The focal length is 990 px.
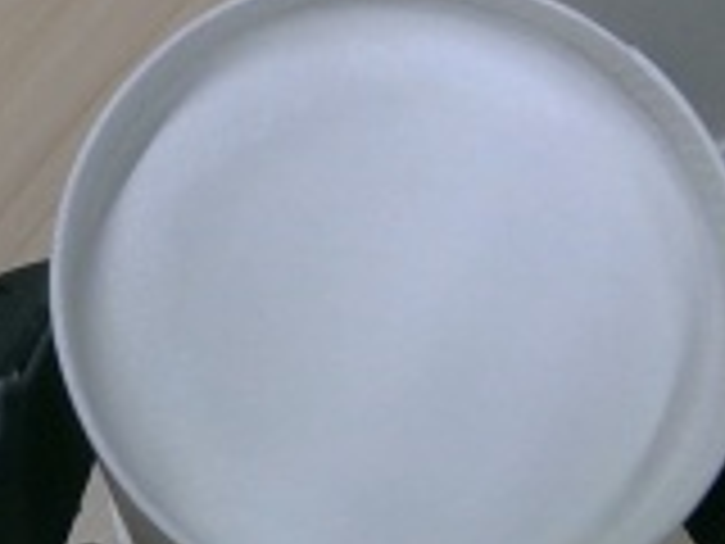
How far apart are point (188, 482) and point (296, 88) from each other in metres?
0.034

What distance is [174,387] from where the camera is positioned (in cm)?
7.5

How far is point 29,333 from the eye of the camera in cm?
8.2

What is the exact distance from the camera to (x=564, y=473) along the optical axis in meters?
0.075

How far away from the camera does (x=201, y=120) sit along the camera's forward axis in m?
0.082

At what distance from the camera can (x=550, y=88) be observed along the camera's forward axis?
85mm

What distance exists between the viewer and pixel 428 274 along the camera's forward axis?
79 millimetres

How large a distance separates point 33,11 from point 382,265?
0.291m

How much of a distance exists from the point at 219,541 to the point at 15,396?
2.0 centimetres

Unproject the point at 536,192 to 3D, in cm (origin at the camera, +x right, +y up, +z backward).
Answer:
(1.4, 0.7, -8.2)

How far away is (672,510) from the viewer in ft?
0.233

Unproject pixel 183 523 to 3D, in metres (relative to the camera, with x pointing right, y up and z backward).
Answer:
(-0.013, -0.018, -0.071)

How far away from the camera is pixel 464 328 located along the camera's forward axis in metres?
0.078

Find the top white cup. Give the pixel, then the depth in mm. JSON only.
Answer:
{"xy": [410, 301], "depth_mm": 79}

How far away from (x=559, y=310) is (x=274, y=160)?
26mm
